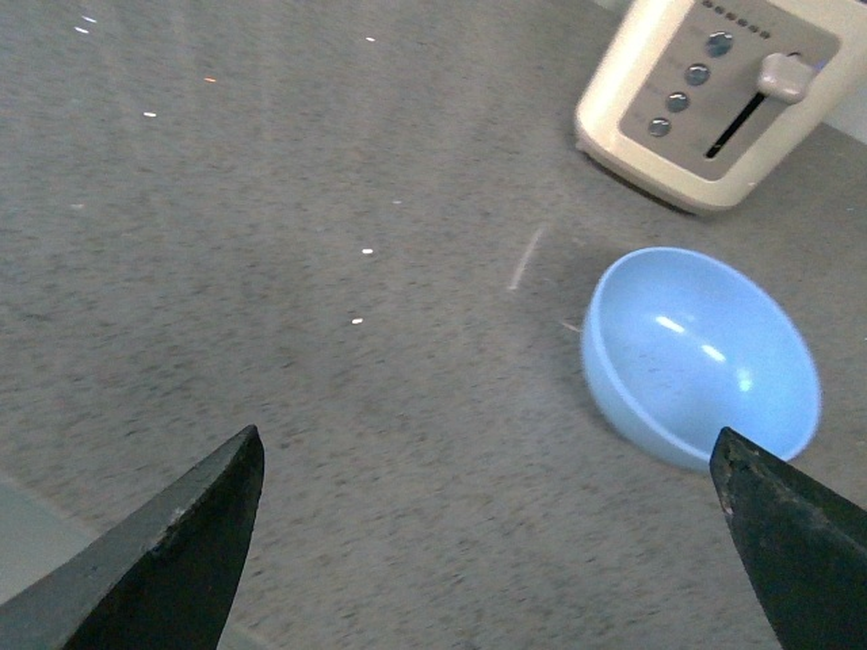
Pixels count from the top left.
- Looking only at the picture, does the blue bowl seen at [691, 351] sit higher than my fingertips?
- Yes.
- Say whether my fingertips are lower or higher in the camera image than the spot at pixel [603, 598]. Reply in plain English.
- In the camera image, the fingertips appear higher than the spot at pixel [603, 598].
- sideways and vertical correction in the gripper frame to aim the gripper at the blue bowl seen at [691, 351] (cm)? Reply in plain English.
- In the end effector's frame, pointing the fingers straight at the blue bowl seen at [691, 351] calls for a shift of 15.9 cm right and 11.6 cm down.
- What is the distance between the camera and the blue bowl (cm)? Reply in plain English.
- The blue bowl appears at a camera distance of 34.9 cm.
